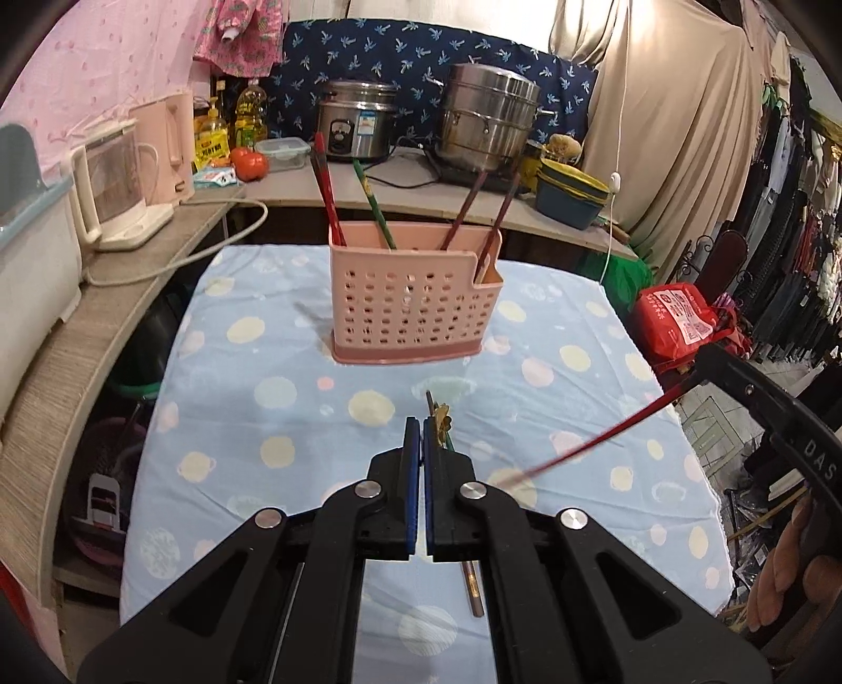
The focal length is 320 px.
lens-to-pink plastic holder distance:
31.9 centimetres.
width (the pink plastic holder):
17.5 centimetres.
distance camera to the red chopstick at (454, 229):
32.9 centimetres.
the light blue cloth at (258, 421) camera range:
28.8 centimetres.
